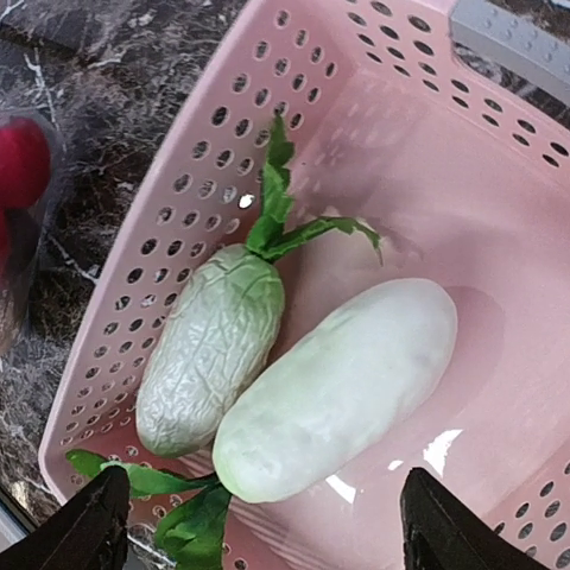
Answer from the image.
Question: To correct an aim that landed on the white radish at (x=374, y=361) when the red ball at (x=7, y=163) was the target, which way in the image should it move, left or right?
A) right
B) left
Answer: B

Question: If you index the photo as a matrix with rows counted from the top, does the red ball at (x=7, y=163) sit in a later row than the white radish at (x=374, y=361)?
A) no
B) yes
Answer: A

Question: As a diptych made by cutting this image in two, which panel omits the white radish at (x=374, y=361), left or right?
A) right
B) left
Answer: B

